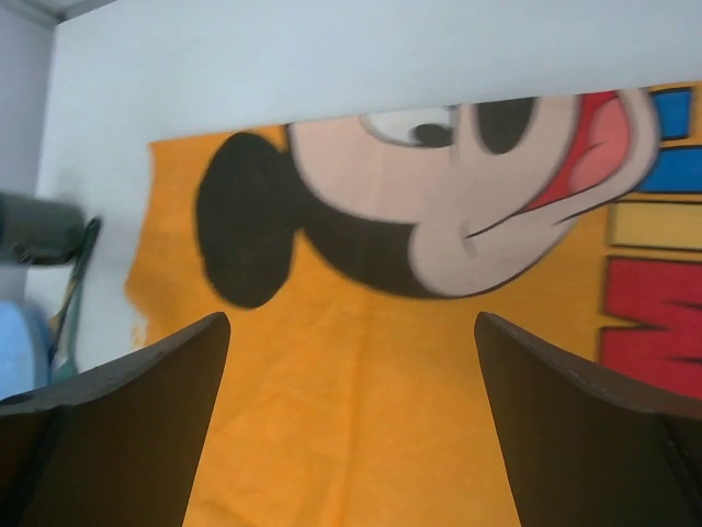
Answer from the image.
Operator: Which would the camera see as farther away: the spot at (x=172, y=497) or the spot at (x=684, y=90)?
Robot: The spot at (x=684, y=90).
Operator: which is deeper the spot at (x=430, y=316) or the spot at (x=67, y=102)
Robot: The spot at (x=67, y=102).
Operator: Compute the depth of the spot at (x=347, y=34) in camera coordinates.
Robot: 35.3cm.
